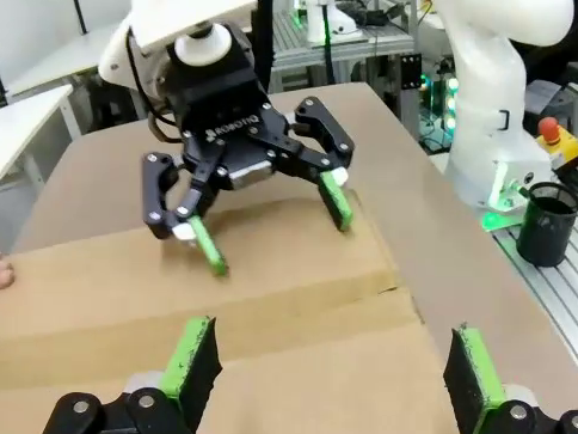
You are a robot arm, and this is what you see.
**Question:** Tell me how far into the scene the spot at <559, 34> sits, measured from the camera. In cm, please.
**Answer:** 43.2 cm

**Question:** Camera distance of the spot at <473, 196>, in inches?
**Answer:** 25.7 in

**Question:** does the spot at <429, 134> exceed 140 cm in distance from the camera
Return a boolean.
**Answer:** true

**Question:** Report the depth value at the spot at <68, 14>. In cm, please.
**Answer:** 248.8 cm

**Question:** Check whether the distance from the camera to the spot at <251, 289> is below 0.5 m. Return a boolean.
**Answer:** true

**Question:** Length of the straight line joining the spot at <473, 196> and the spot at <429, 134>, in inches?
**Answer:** 59.3 in

